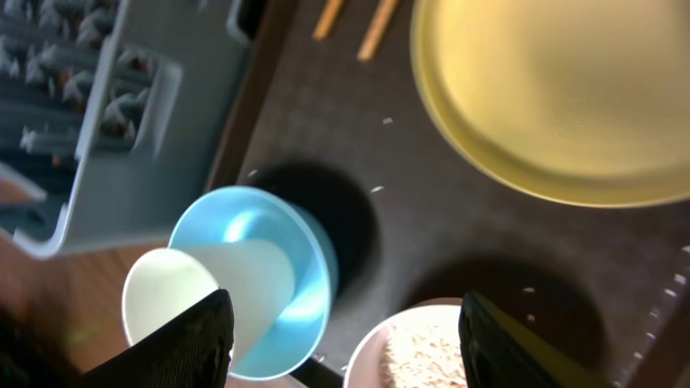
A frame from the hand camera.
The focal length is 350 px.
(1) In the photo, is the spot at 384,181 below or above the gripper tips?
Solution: above
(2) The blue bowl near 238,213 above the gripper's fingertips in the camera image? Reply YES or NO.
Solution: YES
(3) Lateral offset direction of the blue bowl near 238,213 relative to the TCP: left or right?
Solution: left
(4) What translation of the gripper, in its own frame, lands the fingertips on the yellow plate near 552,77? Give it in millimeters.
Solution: right 115 mm, up 50 mm and forward 129 mm
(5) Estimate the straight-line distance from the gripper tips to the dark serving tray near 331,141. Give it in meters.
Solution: 0.160 m
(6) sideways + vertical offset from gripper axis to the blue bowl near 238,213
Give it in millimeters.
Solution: left 74 mm and down 46 mm
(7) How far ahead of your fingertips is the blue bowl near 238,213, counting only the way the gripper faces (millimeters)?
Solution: 147 mm
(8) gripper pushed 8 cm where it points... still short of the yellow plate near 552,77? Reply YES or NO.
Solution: YES
